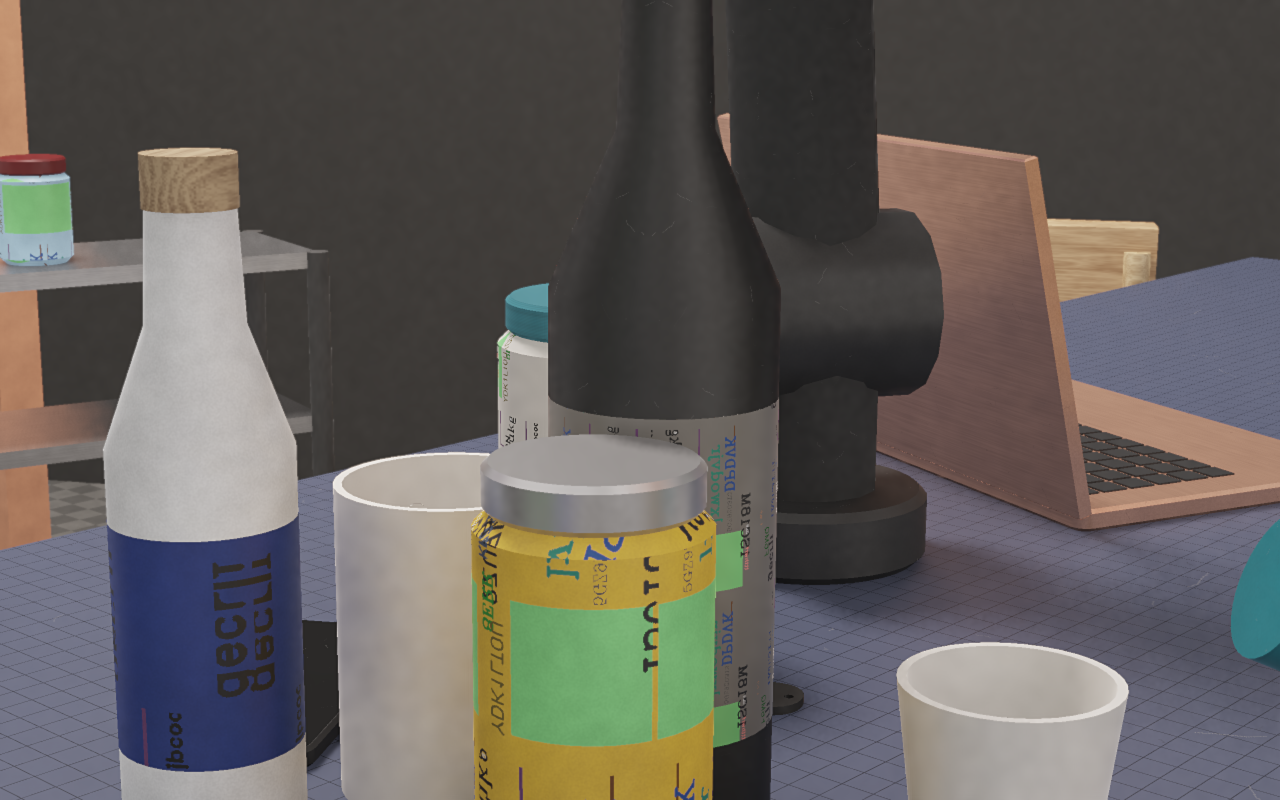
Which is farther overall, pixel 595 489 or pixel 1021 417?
pixel 1021 417

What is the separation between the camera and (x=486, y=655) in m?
0.578

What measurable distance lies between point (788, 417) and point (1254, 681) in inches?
9.85

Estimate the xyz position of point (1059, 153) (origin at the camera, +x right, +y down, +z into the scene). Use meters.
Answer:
(0.787, -0.463, 3.730)

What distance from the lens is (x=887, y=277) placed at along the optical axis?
940mm

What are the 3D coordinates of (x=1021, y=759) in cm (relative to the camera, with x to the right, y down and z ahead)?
(10.7, 10.1, 55.9)

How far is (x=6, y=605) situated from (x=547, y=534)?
44.2 centimetres

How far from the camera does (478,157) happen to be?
3.992 meters

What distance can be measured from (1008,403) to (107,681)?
0.494 metres

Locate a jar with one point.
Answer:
[593,621]

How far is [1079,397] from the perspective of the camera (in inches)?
51.52

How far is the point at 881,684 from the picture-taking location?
81.7cm

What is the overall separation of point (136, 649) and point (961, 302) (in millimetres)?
569

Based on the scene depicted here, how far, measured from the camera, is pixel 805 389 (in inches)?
37.38

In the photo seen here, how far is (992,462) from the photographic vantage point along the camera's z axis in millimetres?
1092

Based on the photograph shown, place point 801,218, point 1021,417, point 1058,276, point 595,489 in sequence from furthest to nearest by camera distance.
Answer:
point 1058,276, point 1021,417, point 801,218, point 595,489

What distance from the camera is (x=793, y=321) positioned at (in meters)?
0.925

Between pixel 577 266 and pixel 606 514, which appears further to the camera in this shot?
pixel 577 266
